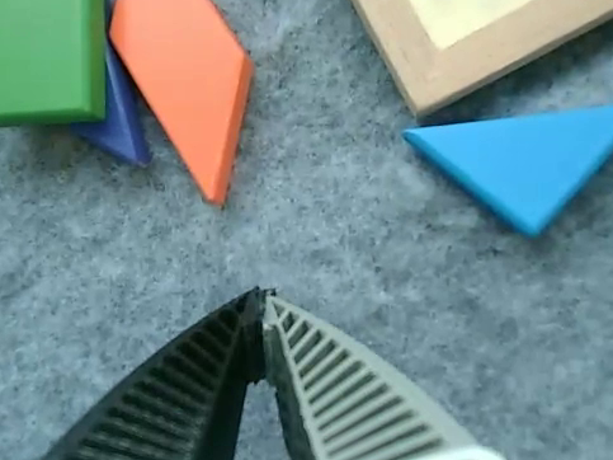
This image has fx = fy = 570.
point (424, 145) camera range (cm): 11.9
est. distance point (508, 228) to point (38, 296) (cm): 11.1
point (489, 98) z distance from camera (cm): 12.3
depth reading for point (508, 228) (cm): 12.2
distant one of point (38, 296), point (542, 386): point (38, 296)
point (213, 115) camera depth (cm): 12.6
true distance point (213, 115) to point (528, 267) (cm): 7.5
depth of point (528, 267) (cm): 12.1
